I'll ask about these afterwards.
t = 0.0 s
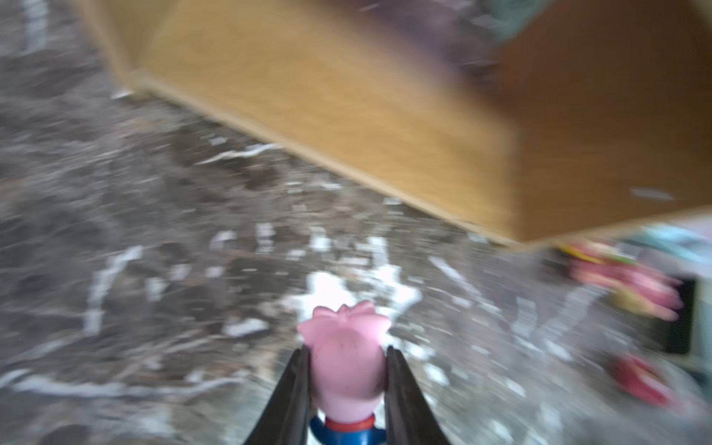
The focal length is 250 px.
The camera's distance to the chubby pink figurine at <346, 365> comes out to 3.2 inches.
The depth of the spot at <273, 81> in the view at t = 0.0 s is 6.6 inches.
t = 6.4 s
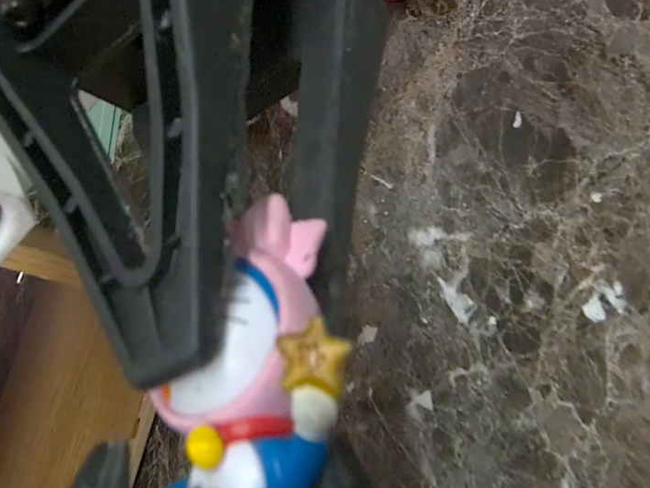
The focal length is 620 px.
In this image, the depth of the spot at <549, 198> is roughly 10.4 inches.
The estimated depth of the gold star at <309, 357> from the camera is 3.5 inches.
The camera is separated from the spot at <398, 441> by 11.0 inches.
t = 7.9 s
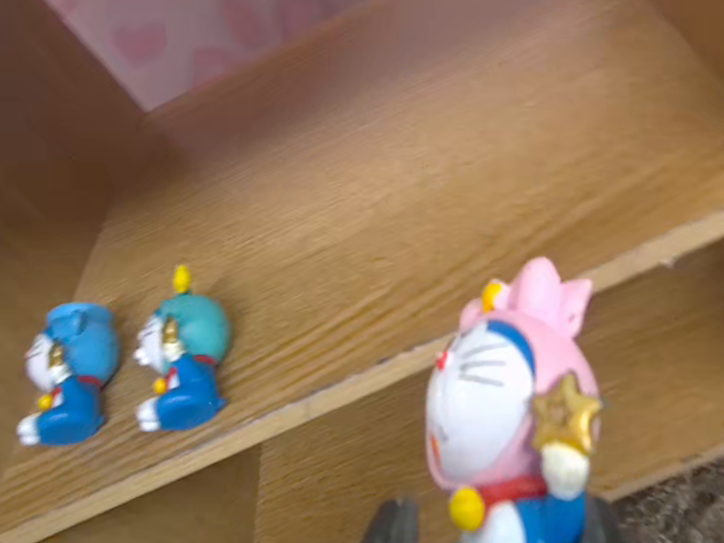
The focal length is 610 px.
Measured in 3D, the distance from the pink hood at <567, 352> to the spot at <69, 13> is 20.0 inches.
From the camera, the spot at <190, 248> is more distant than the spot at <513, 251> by 4.2 inches.
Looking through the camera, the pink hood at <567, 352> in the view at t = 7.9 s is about 3.7 inches away.
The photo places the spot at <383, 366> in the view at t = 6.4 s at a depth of 11.4 inches.
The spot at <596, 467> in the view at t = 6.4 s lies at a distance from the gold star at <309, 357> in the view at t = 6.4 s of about 7.1 inches.
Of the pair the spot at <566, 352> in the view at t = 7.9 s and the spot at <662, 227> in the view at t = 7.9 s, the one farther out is the spot at <662, 227> in the view at t = 7.9 s.
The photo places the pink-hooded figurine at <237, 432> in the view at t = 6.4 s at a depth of 3.4 inches.
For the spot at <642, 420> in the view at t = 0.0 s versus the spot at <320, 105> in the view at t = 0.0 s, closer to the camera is the spot at <320, 105> in the view at t = 0.0 s.
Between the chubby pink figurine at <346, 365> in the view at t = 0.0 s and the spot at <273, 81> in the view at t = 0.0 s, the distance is 6.5 inches.
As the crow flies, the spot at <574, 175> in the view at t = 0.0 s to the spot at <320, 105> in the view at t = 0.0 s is 8.1 inches.
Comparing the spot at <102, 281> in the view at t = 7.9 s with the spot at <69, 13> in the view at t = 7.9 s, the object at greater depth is the spot at <69, 13> in the view at t = 7.9 s.
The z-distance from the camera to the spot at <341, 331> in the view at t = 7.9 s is 8.9 inches.
